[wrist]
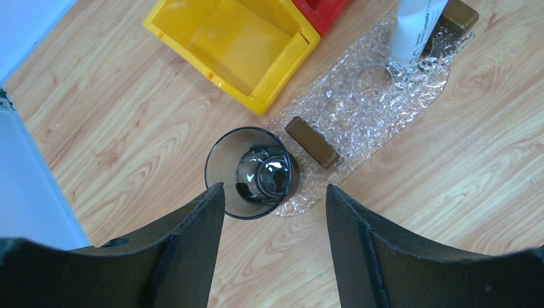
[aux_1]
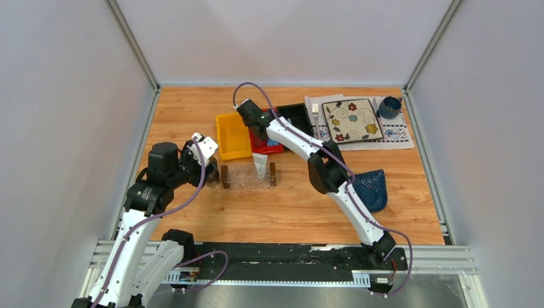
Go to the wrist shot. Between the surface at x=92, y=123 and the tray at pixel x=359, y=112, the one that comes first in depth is the tray at pixel x=359, y=112.
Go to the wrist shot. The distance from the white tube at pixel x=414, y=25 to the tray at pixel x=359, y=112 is 5.1 inches.
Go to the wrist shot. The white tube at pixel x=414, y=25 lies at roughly 8.4 inches from the camera.
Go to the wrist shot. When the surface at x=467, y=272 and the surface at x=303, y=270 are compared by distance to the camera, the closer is the surface at x=467, y=272.
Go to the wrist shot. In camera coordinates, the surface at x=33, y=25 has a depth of 19.5 inches.
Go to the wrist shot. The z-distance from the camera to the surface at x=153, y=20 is 13.4 inches.
